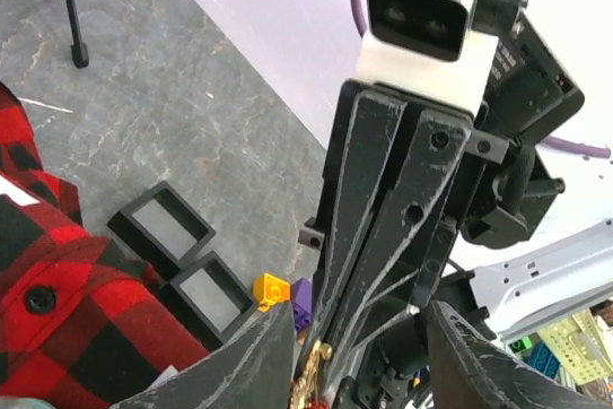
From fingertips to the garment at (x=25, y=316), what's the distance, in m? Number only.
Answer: 0.167
